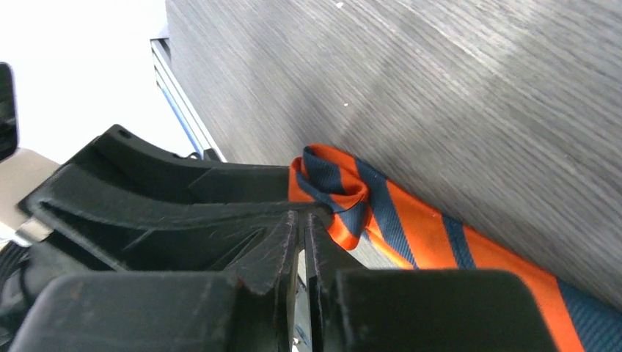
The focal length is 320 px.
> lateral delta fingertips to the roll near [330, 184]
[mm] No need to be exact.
16 mm right
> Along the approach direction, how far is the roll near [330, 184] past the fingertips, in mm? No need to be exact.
25 mm
